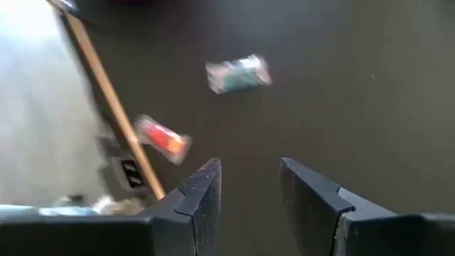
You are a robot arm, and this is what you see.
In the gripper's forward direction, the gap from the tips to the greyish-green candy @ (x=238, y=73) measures 226 mm.
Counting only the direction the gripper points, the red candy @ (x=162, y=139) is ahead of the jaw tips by 196 mm.
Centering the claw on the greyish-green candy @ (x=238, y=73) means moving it 2 mm left and 15 mm up.
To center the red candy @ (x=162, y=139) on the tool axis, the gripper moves 107 mm left and 69 mm down.
